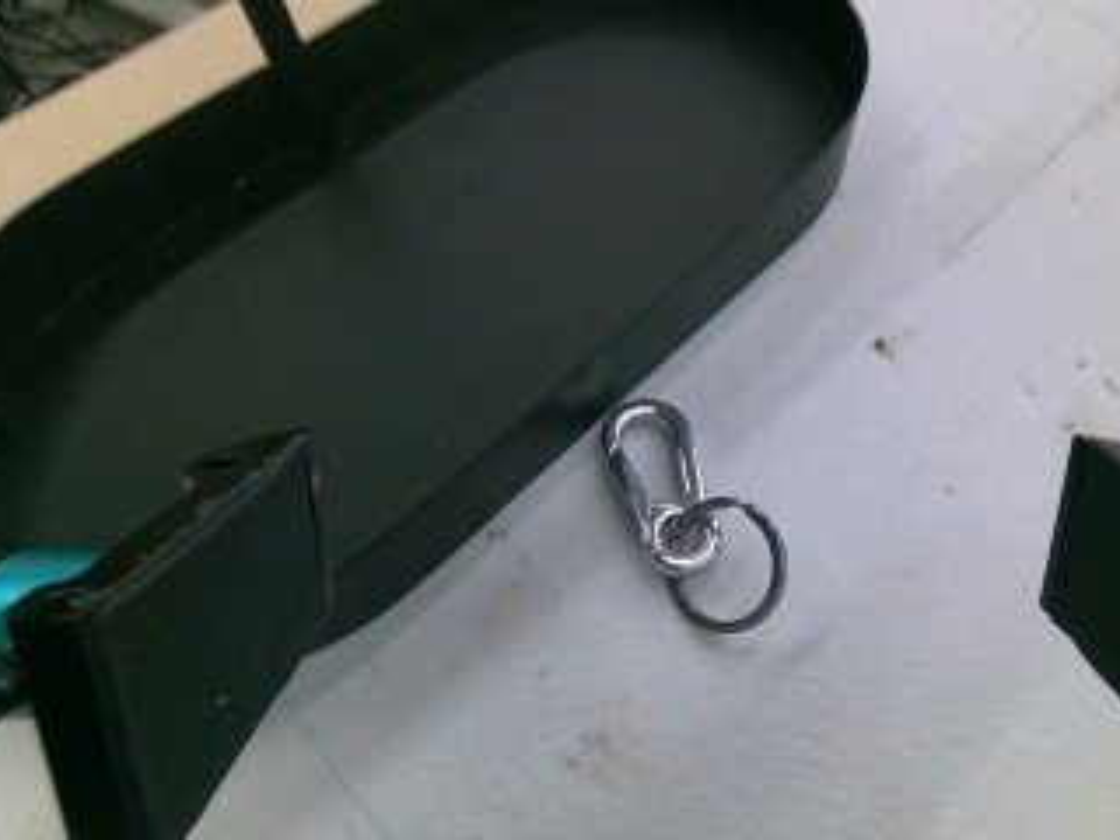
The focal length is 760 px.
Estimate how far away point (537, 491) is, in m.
0.193
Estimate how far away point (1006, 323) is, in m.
0.210
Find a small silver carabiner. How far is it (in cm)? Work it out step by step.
Location: (656, 516)
Opposite edges: (624, 498), (701, 476)
Size in pixels = sqrt((701 - 624)^2 + (498 - 476)^2) = 80 px
True size ≈ 2.1 cm
Depth = focal length * true size / size in pixels = 760 * 2.1 / 80 = 19.9 cm
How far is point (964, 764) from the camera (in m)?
0.157
